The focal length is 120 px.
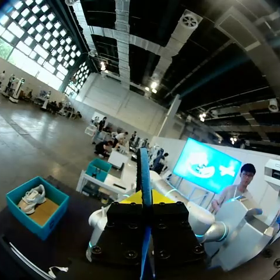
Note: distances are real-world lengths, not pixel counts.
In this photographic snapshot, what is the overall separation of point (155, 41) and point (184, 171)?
403.3 cm

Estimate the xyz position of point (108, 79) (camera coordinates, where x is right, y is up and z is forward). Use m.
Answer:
(-2.293, 4.317, 7.923)

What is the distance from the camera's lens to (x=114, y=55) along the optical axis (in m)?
5.468

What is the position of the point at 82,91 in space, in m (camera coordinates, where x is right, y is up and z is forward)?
(-4.269, 3.570, 7.892)

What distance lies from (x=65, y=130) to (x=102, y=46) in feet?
15.690

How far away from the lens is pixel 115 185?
1637 millimetres

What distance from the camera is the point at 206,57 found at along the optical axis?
2890 mm

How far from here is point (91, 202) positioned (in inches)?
37.61

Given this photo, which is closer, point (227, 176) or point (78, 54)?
point (227, 176)

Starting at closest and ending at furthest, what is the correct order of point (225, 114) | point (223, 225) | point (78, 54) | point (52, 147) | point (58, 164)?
point (223, 225) < point (58, 164) < point (52, 147) < point (225, 114) < point (78, 54)

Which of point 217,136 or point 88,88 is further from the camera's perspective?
point 88,88

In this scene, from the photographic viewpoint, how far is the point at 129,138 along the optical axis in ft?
25.047

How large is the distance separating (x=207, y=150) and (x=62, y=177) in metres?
2.925

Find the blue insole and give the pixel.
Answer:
[143, 171]

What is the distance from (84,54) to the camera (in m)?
6.623

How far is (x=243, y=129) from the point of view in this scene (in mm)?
4624

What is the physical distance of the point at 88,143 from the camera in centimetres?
594.3

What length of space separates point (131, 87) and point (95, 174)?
7444 millimetres
